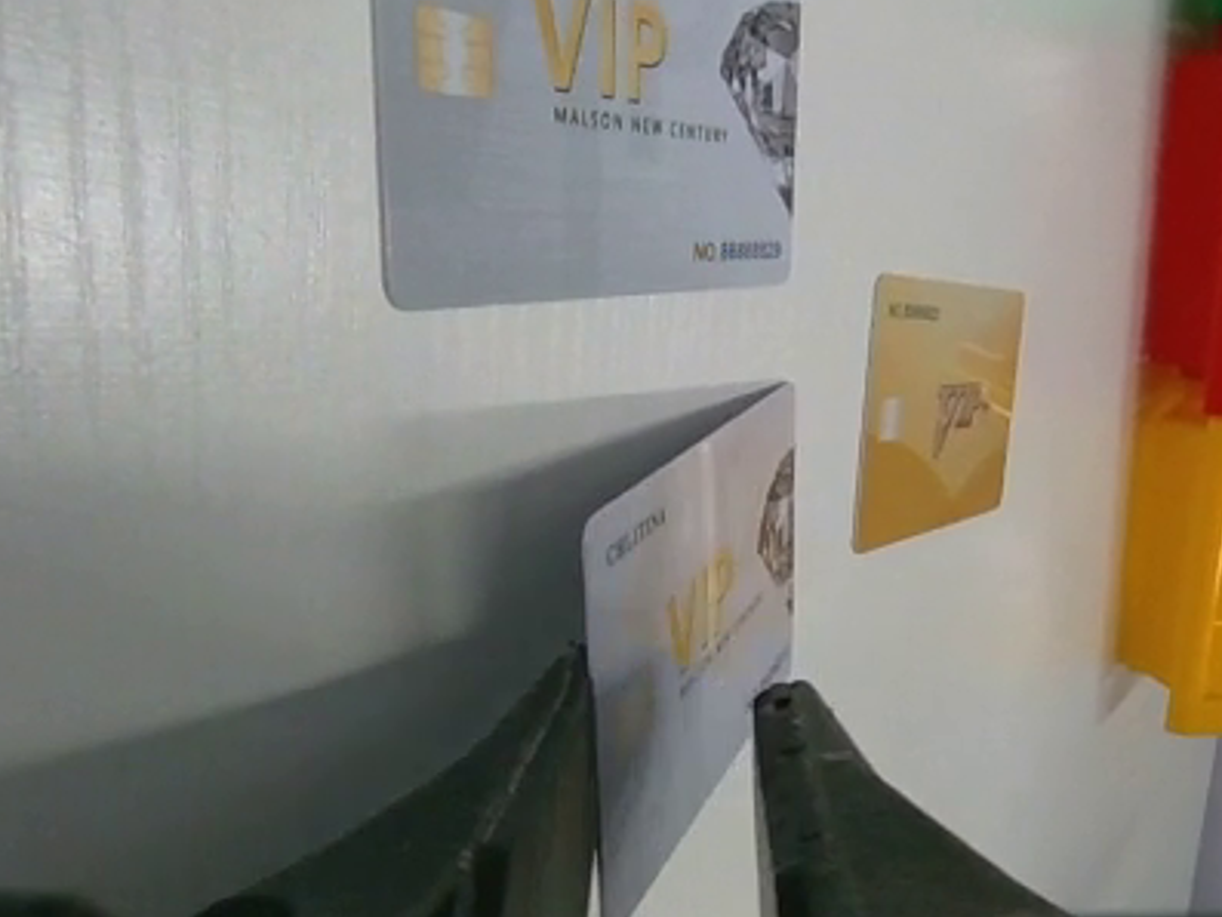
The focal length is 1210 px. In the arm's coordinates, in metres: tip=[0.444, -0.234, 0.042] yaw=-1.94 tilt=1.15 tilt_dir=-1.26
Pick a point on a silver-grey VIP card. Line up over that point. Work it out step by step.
Silver-grey VIP card: pixel (586, 4)
Going straight down, the gripper lands at: (627, 694)
Offset right in the picture: about 0.008 m (measured parallel to the ground, though from here the point appears left of the landing spot)
Offset up in the picture: about 0.084 m
Picture right, in the arm's axes = (cos(yaw), sin(yaw)) = (cos(-1.94), sin(-1.94)) = (-0.361, -0.933)
Picture up, in the arm's axes = (-sin(yaw), cos(yaw)) = (0.933, -0.361)
Move = offset right * picture right + offset up * picture up = 0.008 * (-0.361, -0.933) + 0.084 * (0.933, -0.361) = (0.075, -0.038) m
Target = tip + move = (0.444, -0.234) + (0.075, -0.038) = (0.519, -0.272) m
Length of the move = sqrt(0.075^2 + (-0.038)^2) = 0.084 m
Lined up to begin with (within 0.02 m)? 0.084 >= 0.02, so no
